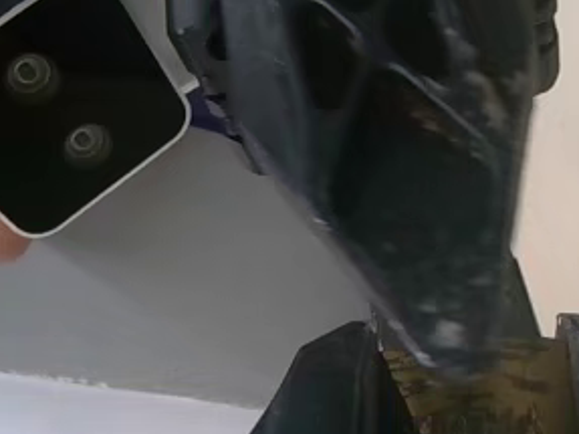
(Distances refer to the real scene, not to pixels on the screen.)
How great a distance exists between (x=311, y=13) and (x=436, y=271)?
0.091 feet

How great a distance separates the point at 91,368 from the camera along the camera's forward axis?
0.86 metres

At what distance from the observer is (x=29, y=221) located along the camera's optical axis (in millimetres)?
157

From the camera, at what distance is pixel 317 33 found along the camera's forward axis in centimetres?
7.8

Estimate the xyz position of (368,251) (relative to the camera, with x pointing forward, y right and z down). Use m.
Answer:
(0.076, 0.008, 0.003)

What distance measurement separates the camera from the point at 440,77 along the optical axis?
0.246 feet

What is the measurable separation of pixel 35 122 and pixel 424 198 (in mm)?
88

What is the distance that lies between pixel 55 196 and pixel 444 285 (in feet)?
0.32

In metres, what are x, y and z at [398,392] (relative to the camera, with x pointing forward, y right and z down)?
(0.088, 0.012, 0.020)

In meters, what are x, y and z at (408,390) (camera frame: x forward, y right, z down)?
(0.087, 0.013, 0.019)

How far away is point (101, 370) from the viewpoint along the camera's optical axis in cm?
86.6

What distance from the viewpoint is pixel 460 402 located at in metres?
0.09

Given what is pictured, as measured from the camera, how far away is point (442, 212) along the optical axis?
77mm

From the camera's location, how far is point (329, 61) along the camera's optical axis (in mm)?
77

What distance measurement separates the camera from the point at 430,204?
7.7 cm

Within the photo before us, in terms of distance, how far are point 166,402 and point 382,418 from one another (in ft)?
2.67
